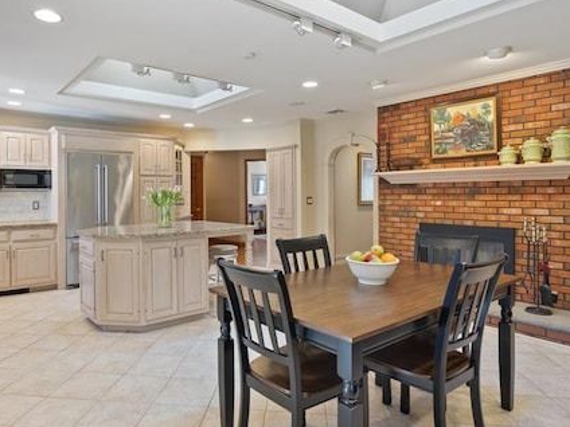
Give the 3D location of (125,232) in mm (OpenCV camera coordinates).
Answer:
(-1470, 175, 3604)

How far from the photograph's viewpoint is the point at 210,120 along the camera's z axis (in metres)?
6.02

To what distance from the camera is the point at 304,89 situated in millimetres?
4395

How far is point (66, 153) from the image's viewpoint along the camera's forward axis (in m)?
4.94

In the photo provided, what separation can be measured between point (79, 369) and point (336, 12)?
3.09 m

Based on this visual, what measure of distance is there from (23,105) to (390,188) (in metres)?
4.72

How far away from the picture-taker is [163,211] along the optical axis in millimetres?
3993

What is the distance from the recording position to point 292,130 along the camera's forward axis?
6406 millimetres

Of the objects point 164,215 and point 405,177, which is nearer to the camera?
point 164,215

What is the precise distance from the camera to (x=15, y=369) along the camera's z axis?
2.81m

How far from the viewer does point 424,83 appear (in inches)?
169

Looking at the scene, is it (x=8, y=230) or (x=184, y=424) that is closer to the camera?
(x=184, y=424)

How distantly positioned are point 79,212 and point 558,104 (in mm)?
5376

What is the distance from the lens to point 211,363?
9.94 feet

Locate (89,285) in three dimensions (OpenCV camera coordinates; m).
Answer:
(-1.84, 0.67, 3.68)

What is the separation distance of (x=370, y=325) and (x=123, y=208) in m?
4.63

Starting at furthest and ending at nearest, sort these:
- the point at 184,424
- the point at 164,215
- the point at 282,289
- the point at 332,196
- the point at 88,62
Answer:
the point at 332,196 → the point at 164,215 → the point at 88,62 → the point at 184,424 → the point at 282,289

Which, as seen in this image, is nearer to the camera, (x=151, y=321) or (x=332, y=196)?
(x=151, y=321)

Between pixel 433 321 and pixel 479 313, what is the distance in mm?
283

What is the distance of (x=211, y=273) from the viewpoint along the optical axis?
582 centimetres

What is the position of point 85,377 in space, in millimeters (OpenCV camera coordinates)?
(-1380, 1129, 2731)

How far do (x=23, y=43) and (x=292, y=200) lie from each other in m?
4.32

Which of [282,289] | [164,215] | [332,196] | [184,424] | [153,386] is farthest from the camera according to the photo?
[332,196]
